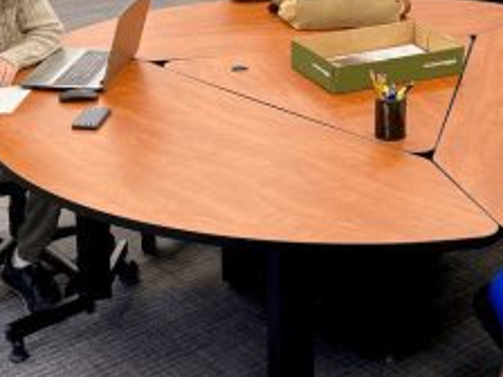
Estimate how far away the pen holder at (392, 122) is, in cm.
210.7
